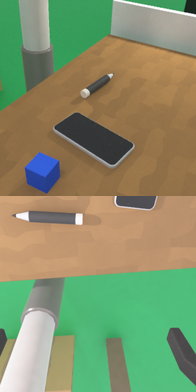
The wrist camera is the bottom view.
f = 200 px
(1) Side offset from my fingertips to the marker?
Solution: 2.4 inches left
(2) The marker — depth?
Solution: 13.9 inches
